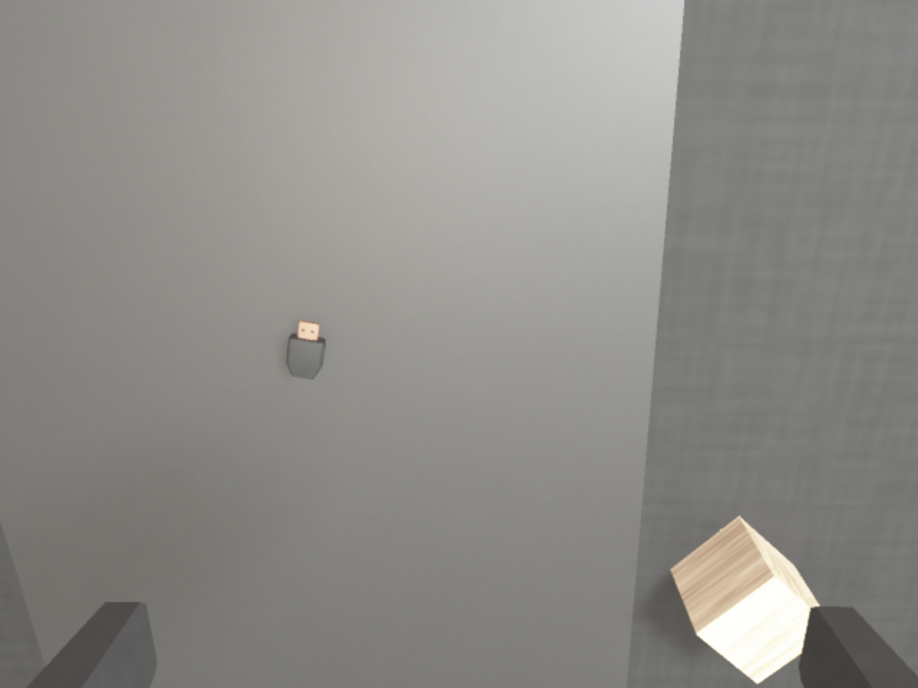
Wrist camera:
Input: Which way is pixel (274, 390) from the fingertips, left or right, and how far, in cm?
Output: Left by 8.3 centimetres
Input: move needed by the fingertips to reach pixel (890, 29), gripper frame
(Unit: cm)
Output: Right by 14.5 centimetres; up by 8.4 centimetres; forward by 20.5 centimetres
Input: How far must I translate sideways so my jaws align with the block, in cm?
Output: Right by 11.2 centimetres
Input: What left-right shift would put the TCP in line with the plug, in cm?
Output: Left by 6.7 centimetres
